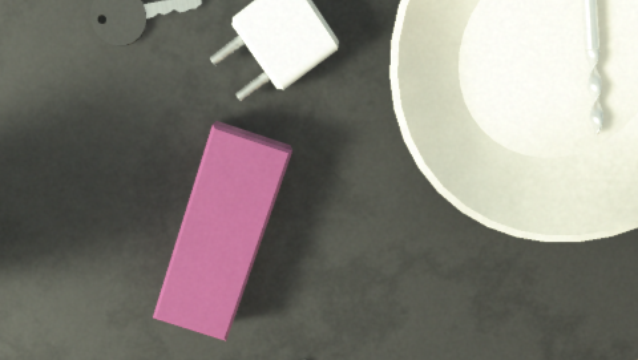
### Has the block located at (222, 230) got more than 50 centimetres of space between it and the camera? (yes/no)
No

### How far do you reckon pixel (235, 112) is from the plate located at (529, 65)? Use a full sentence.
Measured in 3D, the distance from pixel (235, 112) to the plate located at (529, 65) is 13.2 centimetres.

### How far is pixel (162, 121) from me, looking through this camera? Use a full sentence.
Relative to the camera, pixel (162, 121) sits at a depth of 26.5 centimetres.

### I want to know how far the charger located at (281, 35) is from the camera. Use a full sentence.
The charger located at (281, 35) has a depth from the camera of 24.5 centimetres.

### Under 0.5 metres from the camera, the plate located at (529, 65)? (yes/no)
Yes

